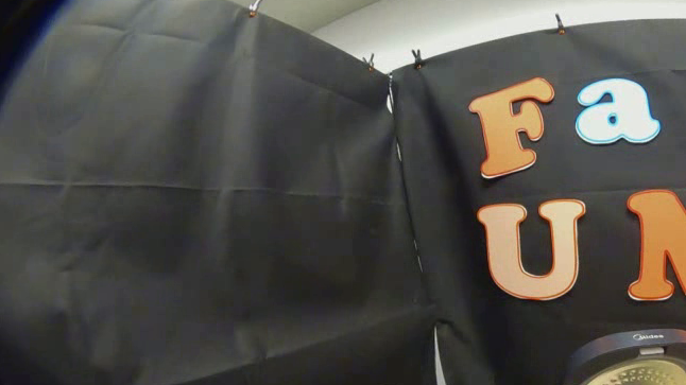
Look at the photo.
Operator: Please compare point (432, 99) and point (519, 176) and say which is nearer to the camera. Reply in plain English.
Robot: Point (519, 176), by the look of it.
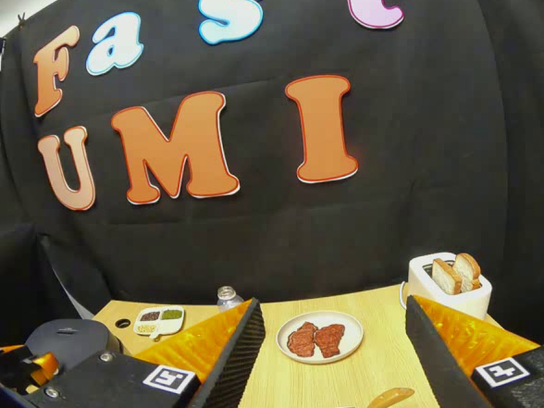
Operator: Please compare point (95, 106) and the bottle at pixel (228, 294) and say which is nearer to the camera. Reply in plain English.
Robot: The bottle at pixel (228, 294), by the look of it.
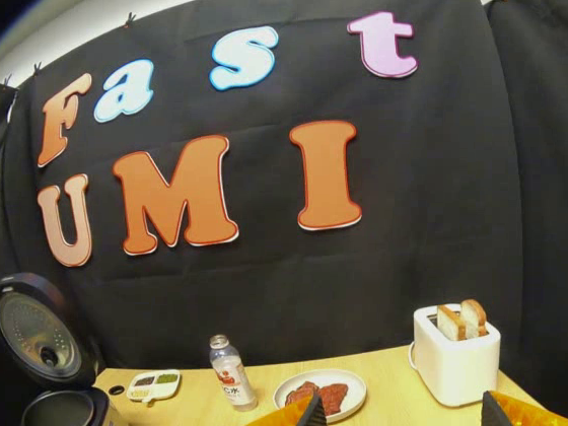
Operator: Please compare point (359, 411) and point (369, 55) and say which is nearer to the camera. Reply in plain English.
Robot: Point (359, 411), by the look of it.
